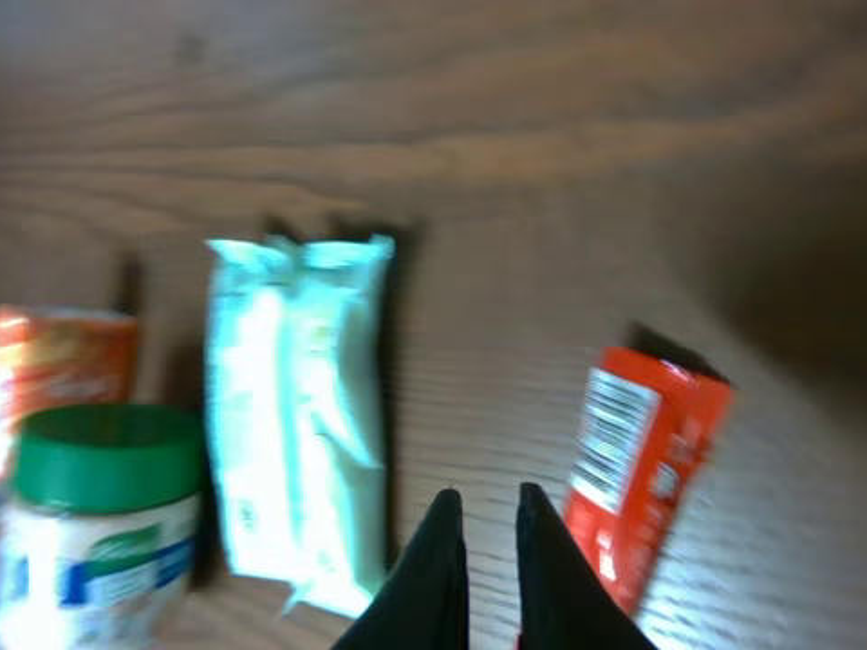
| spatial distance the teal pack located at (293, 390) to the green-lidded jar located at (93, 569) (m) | 0.104 |
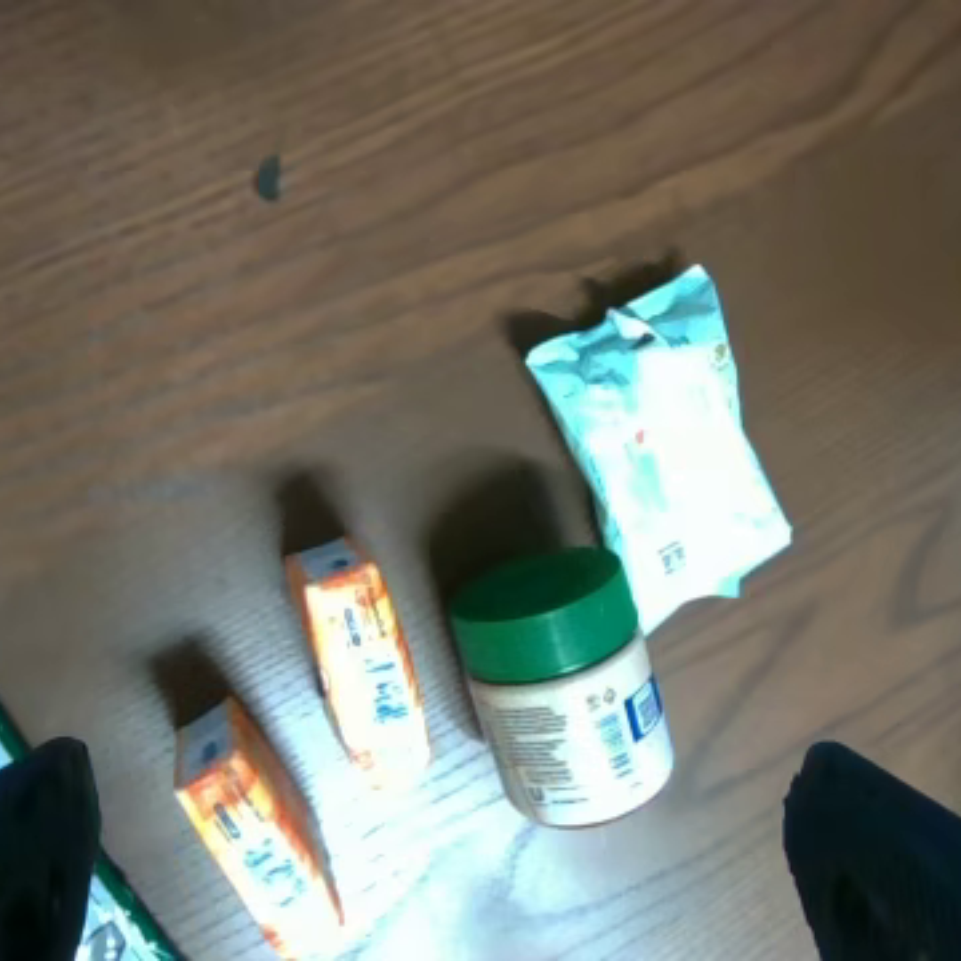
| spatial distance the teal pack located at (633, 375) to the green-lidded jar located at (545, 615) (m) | 0.100 |
